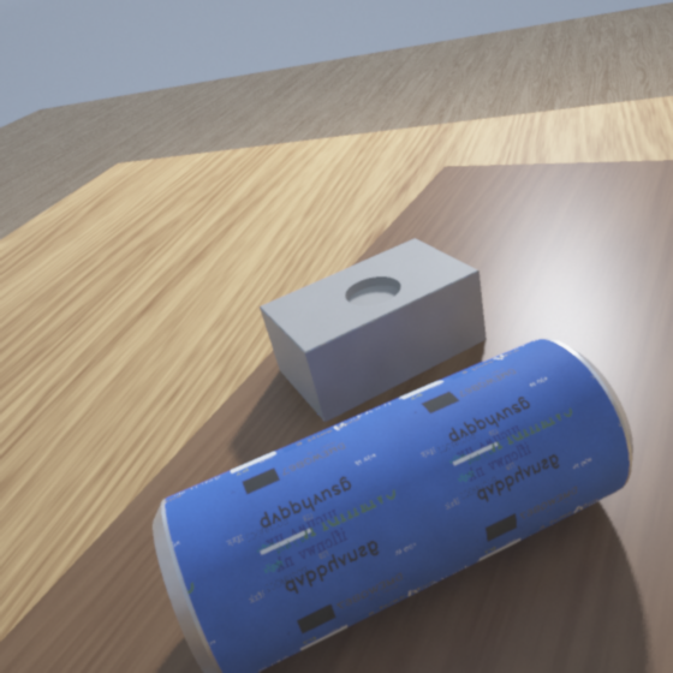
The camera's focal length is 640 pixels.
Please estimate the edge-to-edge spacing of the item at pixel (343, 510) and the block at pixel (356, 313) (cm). 5 cm
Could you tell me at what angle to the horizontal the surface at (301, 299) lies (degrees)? 0°
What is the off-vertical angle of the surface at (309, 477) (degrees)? 79°
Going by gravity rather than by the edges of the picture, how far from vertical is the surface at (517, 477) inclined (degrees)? 27°
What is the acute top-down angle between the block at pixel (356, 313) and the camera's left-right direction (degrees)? 28°
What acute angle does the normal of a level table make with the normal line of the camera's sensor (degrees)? 58°
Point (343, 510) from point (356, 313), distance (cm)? 12 cm
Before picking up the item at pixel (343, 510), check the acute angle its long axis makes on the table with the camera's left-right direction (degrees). 22°
